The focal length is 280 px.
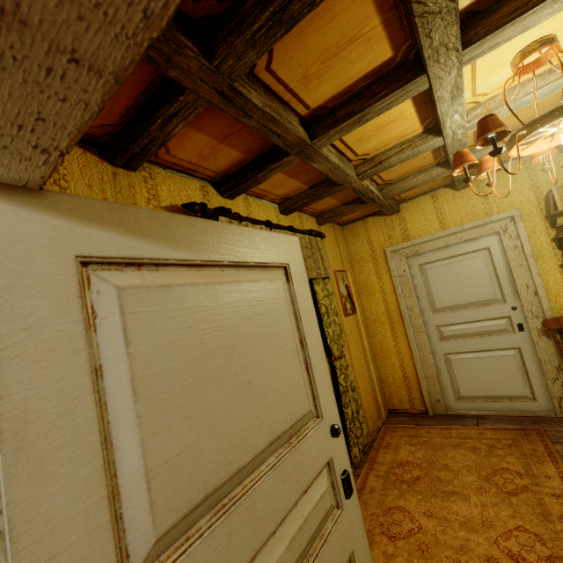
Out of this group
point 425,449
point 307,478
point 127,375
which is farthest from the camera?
point 425,449

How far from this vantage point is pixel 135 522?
1.92 feet

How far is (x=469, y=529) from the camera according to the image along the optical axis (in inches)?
77.9

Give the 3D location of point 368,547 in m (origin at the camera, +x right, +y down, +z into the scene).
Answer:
(0.38, 1.18, 1.25)

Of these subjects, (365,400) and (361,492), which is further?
(365,400)

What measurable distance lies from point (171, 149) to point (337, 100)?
1063 mm

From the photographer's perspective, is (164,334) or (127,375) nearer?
(127,375)

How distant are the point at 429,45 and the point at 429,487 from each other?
10.4ft

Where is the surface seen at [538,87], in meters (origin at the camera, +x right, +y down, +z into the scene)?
(1.68, -1.27, 1.84)

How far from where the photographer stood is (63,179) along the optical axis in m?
1.41

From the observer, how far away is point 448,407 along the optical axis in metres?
3.76

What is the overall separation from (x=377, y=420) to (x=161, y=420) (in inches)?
150

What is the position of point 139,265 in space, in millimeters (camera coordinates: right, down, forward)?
(-368, -42, 729)

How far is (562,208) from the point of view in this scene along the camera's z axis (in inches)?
113

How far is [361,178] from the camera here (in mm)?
2572

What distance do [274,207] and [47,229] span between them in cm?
253

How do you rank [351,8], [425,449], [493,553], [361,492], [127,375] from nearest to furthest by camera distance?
[127,375], [351,8], [493,553], [361,492], [425,449]

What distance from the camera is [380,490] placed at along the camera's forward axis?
2.56 metres

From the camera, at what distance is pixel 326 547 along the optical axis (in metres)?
1.02

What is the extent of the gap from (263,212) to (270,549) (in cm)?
244

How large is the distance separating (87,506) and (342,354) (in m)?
2.93

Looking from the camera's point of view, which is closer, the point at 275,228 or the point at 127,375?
the point at 127,375

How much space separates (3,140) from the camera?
44 centimetres
